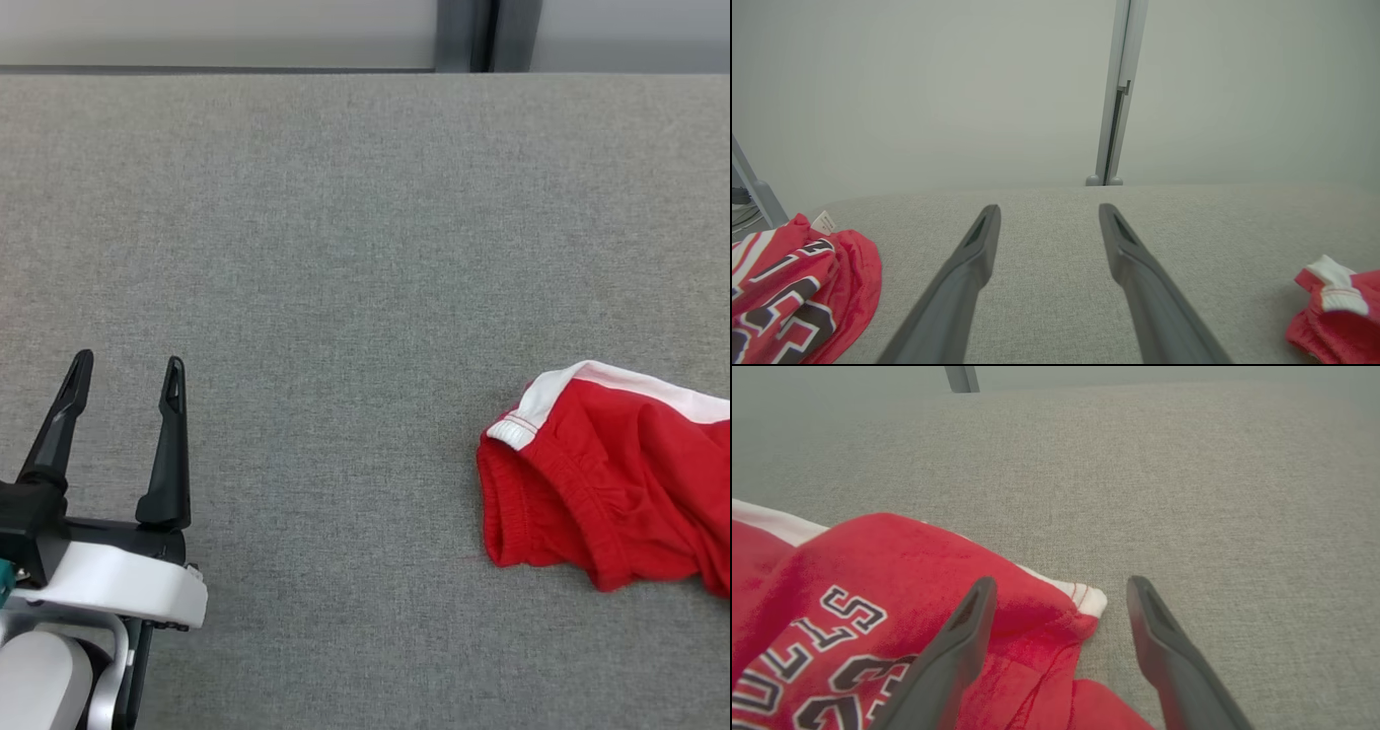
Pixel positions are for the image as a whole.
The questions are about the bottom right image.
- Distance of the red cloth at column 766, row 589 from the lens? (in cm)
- I'd estimate 10.2 cm.
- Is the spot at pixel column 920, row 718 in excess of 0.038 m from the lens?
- yes
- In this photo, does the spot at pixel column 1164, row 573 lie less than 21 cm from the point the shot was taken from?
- yes
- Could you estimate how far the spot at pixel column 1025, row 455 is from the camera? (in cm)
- The depth is 23.6 cm.
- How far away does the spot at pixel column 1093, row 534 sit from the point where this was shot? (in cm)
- 18.1 cm.
